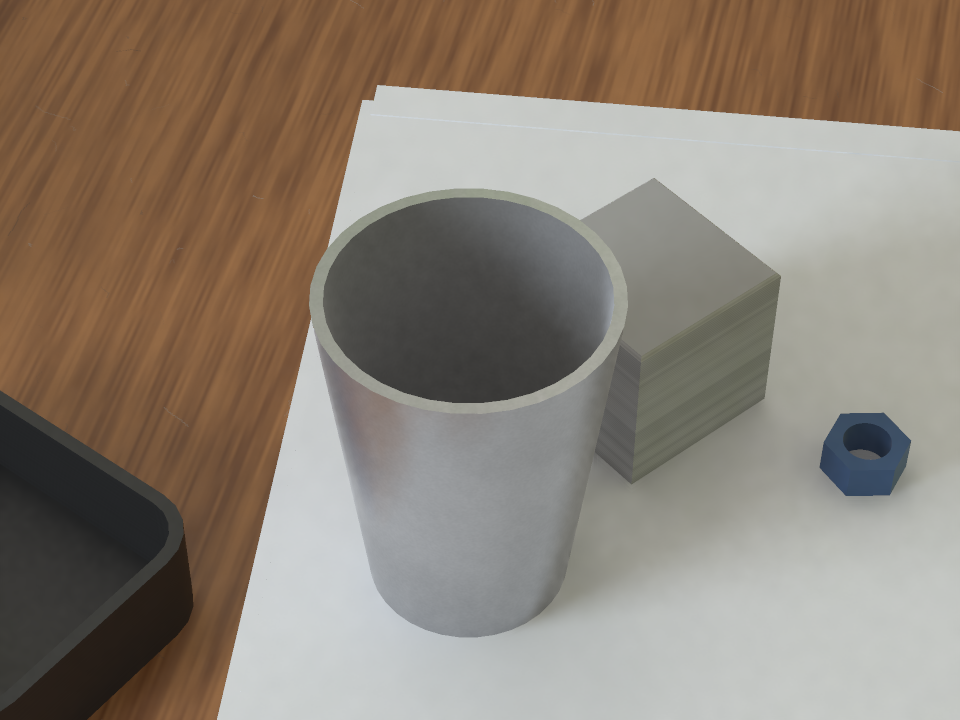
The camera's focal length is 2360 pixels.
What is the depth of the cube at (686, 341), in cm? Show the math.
Real span: about 6.4 cm
Edges: (677, 196), (693, 444)
Apparent span = sqrt((693 - 677)^2 + (444 - 196)^2) = 249 px
Depth = focal length * real span / apparent span = 2360 * 6.4 / 249 = 60.7 cm
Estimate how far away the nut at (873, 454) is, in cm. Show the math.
Real span: about 2.1 cm
Edges: (822, 454), (907, 454)
Apparent span = 907 - 822 = 85 px
Depth = focal length * real span / apparent span = 2360 * 2.1 / 85 = 58.3 cm
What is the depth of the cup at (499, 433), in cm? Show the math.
Real span: about 10.6 cm
Edges: (442, 190), (541, 611)
Apparent span = sqrt((541 - 442)^2 + (611 - 190)^2) = 432 px
Depth = focal length * real span / apparent span = 2360 * 10.6 / 432 = 57.9 cm
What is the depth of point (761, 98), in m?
1.318
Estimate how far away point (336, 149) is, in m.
1.287
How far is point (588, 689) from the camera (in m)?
0.554
